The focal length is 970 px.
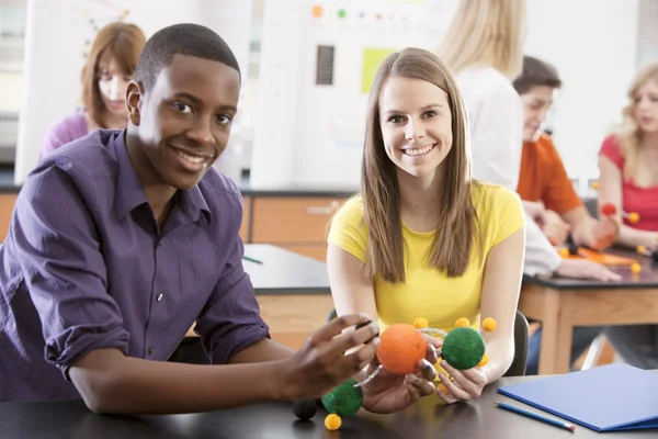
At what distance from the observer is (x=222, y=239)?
178cm

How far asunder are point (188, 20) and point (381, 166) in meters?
2.62

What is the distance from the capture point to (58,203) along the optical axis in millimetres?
1533

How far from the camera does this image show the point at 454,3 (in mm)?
5164

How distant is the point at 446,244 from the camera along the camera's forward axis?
225 cm

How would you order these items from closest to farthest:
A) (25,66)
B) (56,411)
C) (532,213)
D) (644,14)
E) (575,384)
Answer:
(56,411) < (575,384) < (532,213) < (25,66) < (644,14)

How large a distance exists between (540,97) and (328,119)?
1.50 m

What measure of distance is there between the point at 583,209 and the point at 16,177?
8.06 feet

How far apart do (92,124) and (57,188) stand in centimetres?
251

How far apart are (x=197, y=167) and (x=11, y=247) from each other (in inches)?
13.4

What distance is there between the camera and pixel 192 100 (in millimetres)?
1573

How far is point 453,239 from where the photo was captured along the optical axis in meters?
2.26

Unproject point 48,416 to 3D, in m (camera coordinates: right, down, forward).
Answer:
(-0.44, 0.31, 1.53)

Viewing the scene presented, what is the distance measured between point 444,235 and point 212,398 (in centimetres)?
94

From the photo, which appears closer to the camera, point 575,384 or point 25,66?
point 575,384

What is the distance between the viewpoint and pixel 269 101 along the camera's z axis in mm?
4863

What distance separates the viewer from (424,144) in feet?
7.25

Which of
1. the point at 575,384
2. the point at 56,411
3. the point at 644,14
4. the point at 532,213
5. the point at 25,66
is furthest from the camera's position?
the point at 644,14

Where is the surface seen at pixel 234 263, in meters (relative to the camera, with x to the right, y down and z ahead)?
(-0.18, 0.08, 1.81)

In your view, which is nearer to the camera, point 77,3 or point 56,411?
point 56,411

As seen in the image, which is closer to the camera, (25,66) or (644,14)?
(25,66)

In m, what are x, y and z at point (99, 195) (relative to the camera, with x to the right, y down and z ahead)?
(-0.37, -0.04, 1.58)

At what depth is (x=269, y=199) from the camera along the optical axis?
4793mm
